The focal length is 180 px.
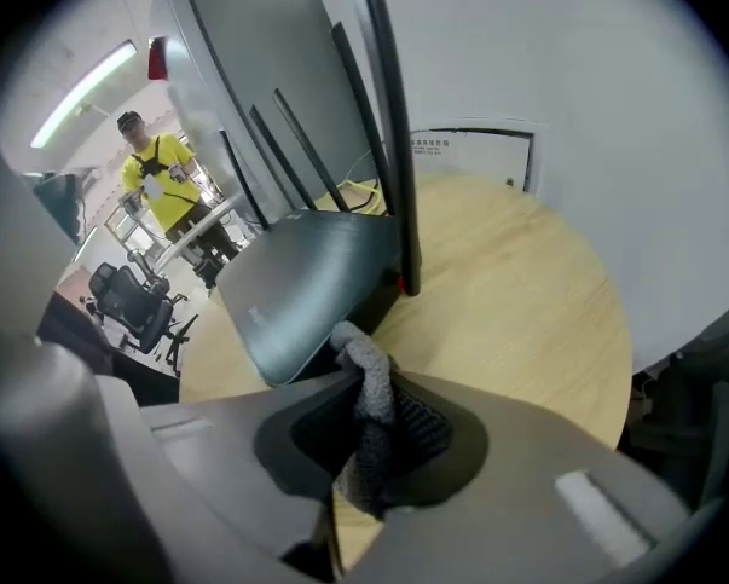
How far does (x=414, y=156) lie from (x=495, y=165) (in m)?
0.199

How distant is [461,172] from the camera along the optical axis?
0.276 m

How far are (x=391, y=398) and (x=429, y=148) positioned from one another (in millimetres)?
437

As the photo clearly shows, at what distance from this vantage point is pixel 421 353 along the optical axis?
0.126 meters

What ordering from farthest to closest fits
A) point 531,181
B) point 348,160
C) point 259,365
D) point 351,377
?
point 348,160 > point 531,181 > point 259,365 > point 351,377

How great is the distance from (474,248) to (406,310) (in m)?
0.097

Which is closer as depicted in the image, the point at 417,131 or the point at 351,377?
the point at 351,377

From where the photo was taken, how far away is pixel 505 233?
6.25 inches

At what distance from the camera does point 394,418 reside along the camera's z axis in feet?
0.278

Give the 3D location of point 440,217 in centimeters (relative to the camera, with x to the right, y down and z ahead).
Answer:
(9.7, -9.5, 20.9)

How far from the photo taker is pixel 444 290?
0.486ft

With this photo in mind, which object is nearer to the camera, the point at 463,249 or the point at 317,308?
the point at 317,308

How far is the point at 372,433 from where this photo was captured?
0.082 metres

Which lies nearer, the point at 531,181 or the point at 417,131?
the point at 531,181

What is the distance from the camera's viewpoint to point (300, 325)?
0.130m

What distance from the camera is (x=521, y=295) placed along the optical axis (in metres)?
0.119

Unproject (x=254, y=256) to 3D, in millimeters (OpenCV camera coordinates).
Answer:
(-150, -46, 227)

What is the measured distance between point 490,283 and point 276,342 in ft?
0.586

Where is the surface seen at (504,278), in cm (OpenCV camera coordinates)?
(12.1, -1.0, 13.3)

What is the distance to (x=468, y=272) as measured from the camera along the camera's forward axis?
15.0 centimetres

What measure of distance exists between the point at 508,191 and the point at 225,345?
447 millimetres

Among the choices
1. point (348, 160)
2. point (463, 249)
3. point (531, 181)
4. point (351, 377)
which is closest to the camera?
point (351, 377)

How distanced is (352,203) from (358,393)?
313 mm
